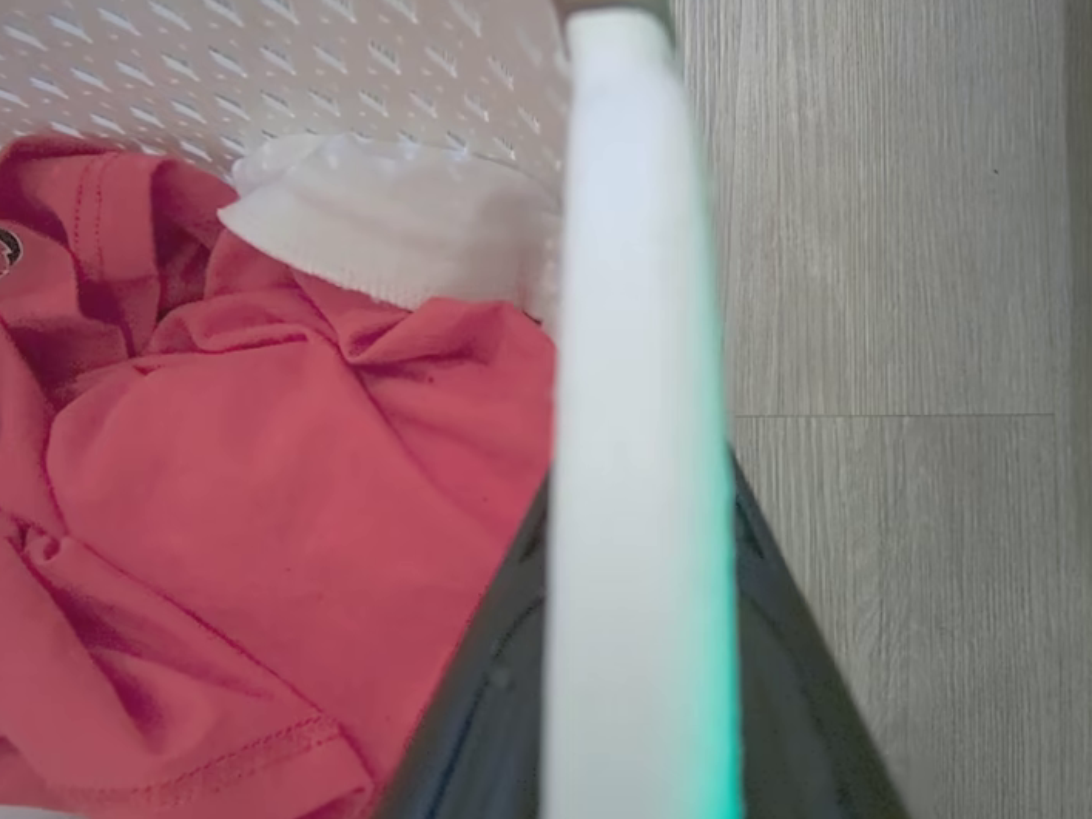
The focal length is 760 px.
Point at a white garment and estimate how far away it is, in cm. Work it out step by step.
Position in the image: (407, 219)
Opposite edges: (382, 297), (405, 143)
Size in the image = √((405 - 382)² + (297 - 143)²) = 156 px
Real size ≈ 3.9 cm
Distance = focal length · real size / size in the image = 760 · 3.9 / 156 = 19.0 cm
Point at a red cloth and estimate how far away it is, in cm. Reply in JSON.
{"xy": [161, 466], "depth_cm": 17.2}
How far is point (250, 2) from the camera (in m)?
0.15
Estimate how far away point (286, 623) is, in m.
0.17
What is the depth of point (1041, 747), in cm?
31.3
